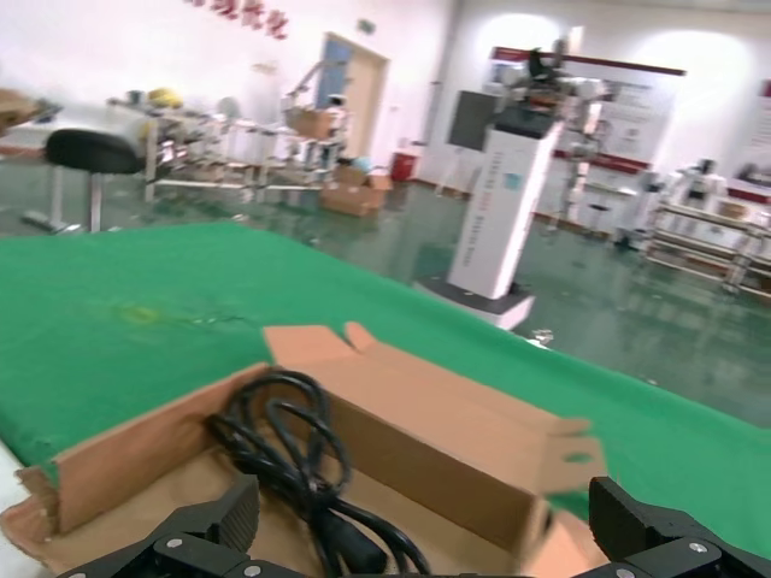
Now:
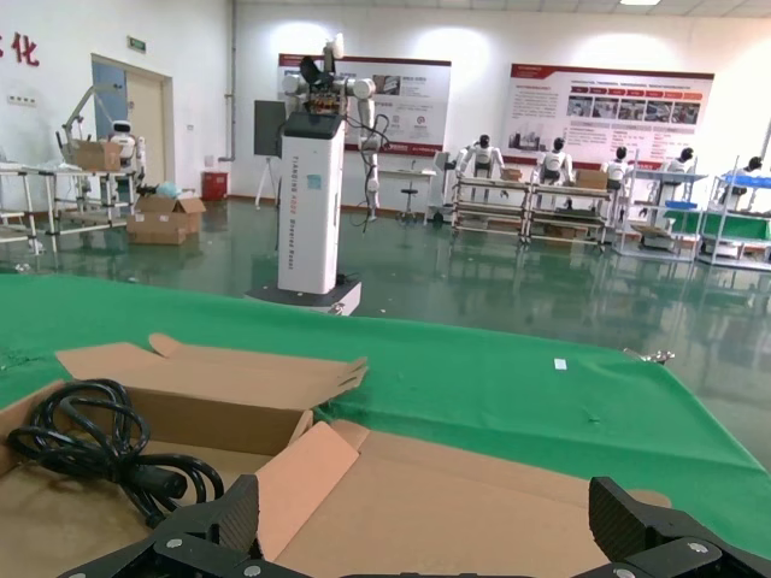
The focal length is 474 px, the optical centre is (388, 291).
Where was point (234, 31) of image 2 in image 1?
[456, 21]
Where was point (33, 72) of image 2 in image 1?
[279, 44]
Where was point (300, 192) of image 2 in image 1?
[495, 189]
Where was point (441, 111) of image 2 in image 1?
[658, 125]
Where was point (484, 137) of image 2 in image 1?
[707, 163]
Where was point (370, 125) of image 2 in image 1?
[587, 131]
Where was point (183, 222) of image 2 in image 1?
[369, 196]
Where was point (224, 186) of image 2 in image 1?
[410, 168]
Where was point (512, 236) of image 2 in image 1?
[713, 281]
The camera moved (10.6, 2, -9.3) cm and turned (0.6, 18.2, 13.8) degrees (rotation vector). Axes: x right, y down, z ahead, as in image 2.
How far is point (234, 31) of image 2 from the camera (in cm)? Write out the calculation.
In image 1: (456, 21)
Lens distortion: small
With the camera's turn undone = (456, 21) rotated by (-0.6, -18.2, -13.8) degrees = (238, 30)
Parallax in x = 238 - 234 = 4 px, too small to triangulate
Depth ≈ 675.2 cm
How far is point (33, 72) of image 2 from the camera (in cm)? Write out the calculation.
In image 1: (279, 44)
Lens distortion: small
With the camera's turn undone = (279, 44) rotated by (-0.6, -18.2, -13.8) degrees = (35, 69)
Parallax in y = 69 - 72 = -3 px, too small to triangulate
Depth ≈ 460.0 cm
